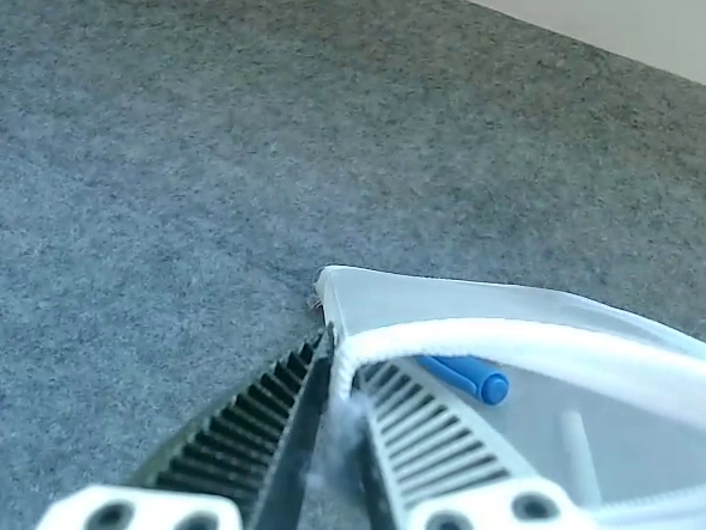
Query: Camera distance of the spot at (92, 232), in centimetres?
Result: 30.8 centimetres
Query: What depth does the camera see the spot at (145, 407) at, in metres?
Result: 0.260 metres
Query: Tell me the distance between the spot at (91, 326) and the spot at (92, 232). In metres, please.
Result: 0.059 metres
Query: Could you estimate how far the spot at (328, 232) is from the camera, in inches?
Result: 12.3 inches
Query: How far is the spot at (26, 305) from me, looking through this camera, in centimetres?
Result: 28.5 centimetres
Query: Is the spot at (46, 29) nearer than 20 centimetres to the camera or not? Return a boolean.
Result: False
